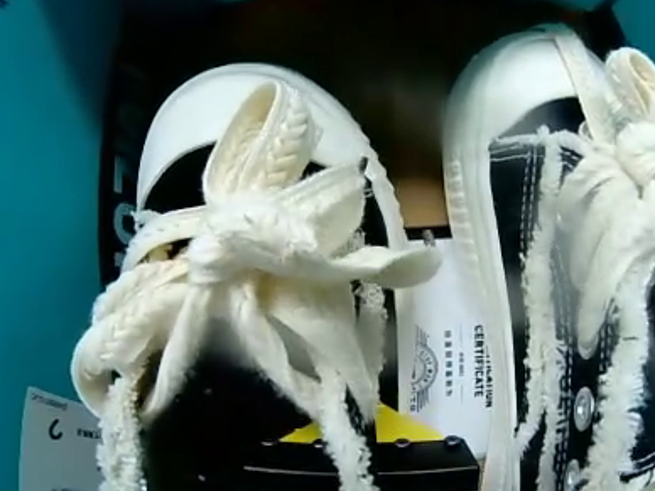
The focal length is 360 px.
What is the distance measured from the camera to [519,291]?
9.8 centimetres

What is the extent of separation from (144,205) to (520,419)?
0.14 metres

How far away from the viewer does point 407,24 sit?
155mm

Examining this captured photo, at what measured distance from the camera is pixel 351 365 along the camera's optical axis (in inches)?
3.35

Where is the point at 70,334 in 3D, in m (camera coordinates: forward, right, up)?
(0.095, -0.089, -0.027)

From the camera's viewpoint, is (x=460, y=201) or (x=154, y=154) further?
(x=460, y=201)

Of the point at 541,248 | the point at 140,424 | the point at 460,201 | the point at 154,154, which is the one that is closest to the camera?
the point at 140,424

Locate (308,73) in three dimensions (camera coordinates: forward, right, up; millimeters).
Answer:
(158, -11, 83)

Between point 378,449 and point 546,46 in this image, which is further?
point 546,46

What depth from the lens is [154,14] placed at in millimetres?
149

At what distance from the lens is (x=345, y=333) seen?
8.5 centimetres

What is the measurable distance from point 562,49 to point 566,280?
0.09 meters

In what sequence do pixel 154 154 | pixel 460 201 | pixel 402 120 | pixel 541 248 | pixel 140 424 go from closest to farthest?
pixel 140 424 → pixel 541 248 → pixel 154 154 → pixel 460 201 → pixel 402 120

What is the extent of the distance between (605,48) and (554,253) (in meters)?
0.17

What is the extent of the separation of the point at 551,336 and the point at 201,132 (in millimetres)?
119

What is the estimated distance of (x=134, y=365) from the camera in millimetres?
70

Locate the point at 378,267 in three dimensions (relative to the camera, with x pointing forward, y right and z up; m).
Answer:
(0.084, 0.012, -0.005)

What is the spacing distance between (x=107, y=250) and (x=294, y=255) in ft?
0.31

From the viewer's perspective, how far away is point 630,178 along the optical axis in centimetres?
7.0

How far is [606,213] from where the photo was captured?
0.224 feet

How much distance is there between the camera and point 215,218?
0.07 metres

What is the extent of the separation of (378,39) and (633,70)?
119mm

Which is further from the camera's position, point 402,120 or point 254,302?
point 402,120
